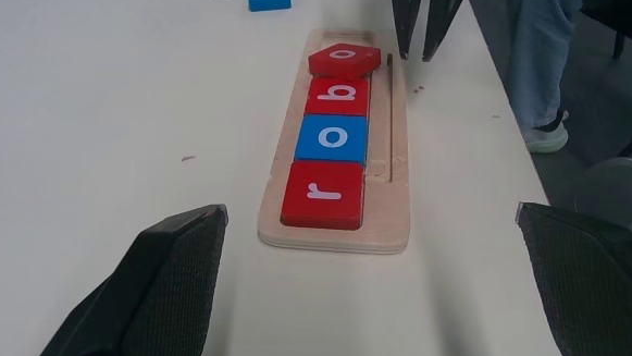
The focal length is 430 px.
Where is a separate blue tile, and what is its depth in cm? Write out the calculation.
Location: (330, 138)
Edges: (300, 135), (367, 141)
Span in pixels = sqrt((367 - 300)^2 + (141 - 135)^2) = 67 px
Real span: about 3.1 cm
Depth = focal length * real span / span in pixels = 430 * 3.1 / 67 = 19.9 cm
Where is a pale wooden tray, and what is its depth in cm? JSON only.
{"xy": [383, 234], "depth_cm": 16.7}
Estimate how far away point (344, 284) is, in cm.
15.8
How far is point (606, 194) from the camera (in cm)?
33.8
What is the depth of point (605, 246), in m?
0.07
